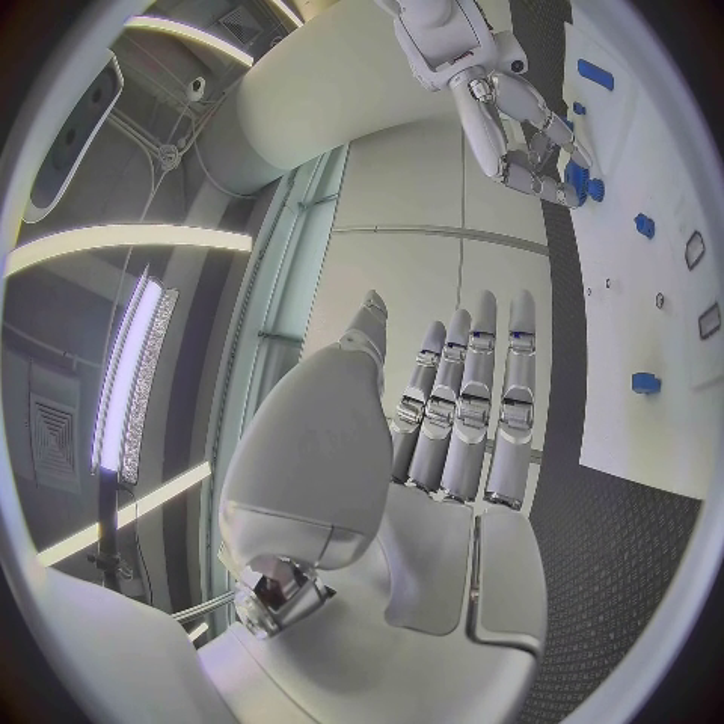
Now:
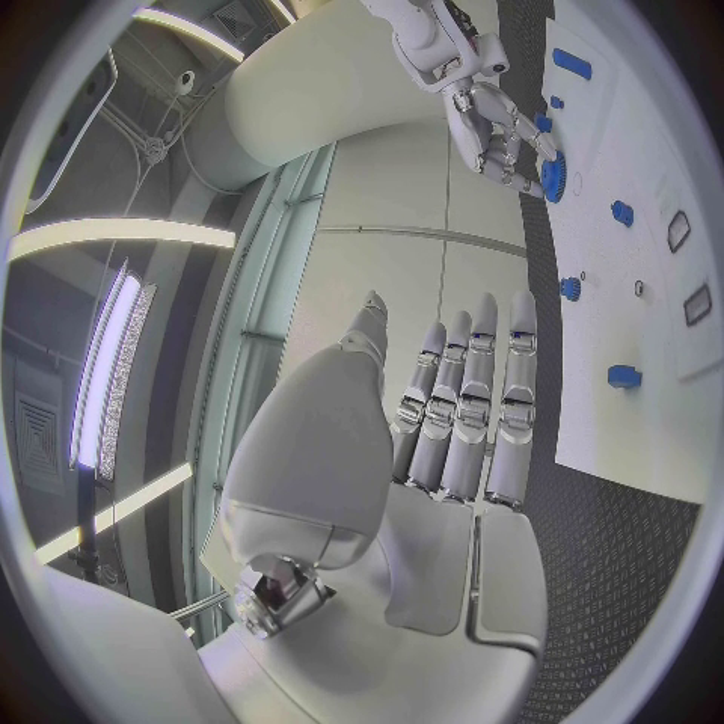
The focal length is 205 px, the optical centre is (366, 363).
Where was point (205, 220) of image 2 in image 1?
[221, 225]
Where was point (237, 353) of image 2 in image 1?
[255, 353]
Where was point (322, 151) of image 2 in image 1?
[334, 152]
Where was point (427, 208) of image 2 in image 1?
[443, 207]
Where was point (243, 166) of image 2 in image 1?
[257, 170]
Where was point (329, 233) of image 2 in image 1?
[345, 234]
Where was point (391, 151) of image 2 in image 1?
[404, 150]
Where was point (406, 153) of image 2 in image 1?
[420, 151]
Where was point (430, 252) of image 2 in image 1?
[447, 251]
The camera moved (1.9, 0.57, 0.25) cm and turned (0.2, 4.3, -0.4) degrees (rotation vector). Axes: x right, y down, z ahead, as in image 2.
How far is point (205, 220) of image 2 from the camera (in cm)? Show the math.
Same point in image 1: (221, 225)
Lens distortion: too large to triangulate
Estimated depth ≈ 169.6 cm
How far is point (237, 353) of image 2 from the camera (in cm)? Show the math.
Same point in image 1: (255, 353)
Lens distortion: too large to triangulate
Estimated depth ≈ 184.4 cm
